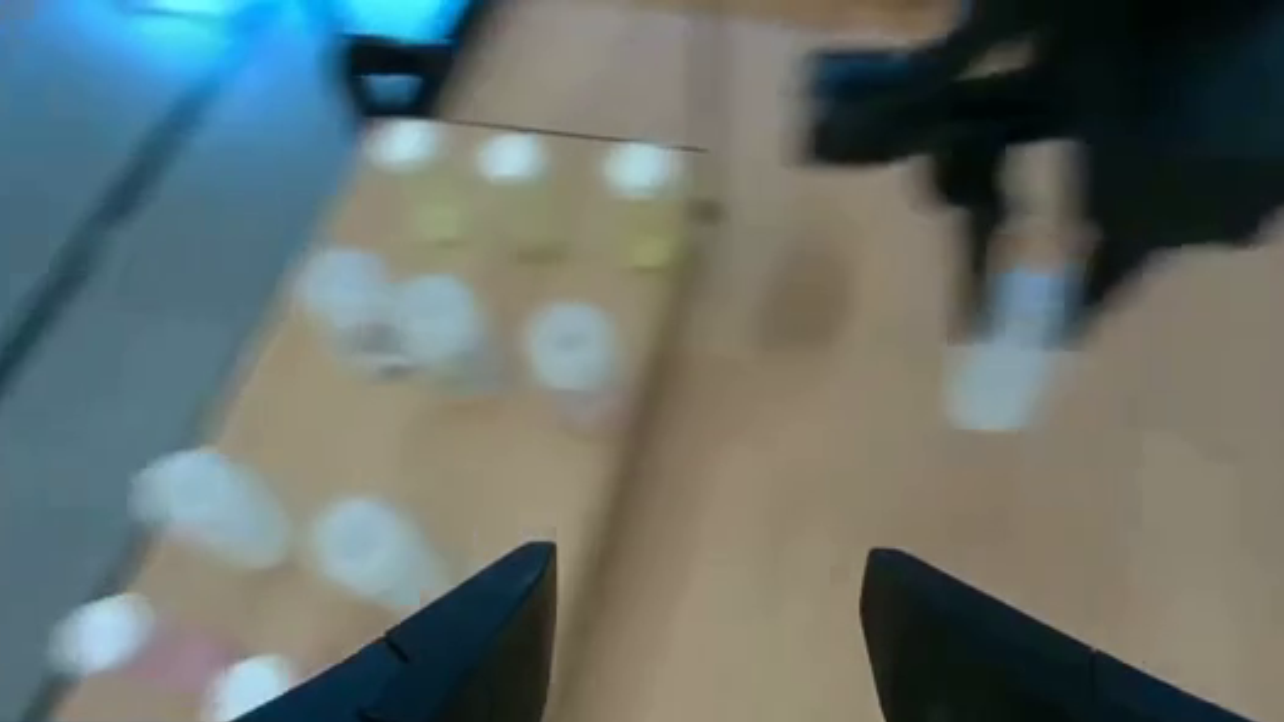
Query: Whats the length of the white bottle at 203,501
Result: Maybe 0.060 metres.
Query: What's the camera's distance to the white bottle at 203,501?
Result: Somewhere near 0.298 metres.
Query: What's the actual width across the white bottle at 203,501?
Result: My estimate is 0.036 metres.
